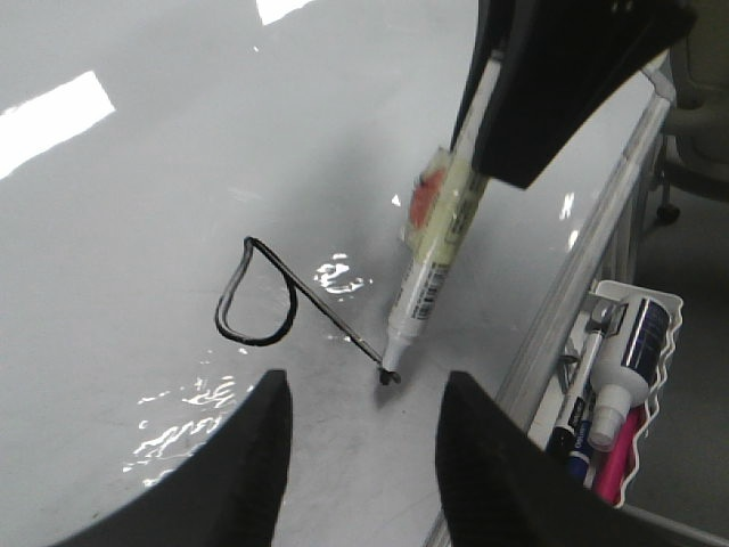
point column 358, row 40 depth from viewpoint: 32.4 centimetres
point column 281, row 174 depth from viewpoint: 25.6 centimetres
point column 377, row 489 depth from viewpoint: 21.7 centimetres
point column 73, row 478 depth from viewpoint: 16.8 centimetres
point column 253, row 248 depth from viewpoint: 23.2 centimetres
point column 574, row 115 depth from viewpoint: 17.6 centimetres
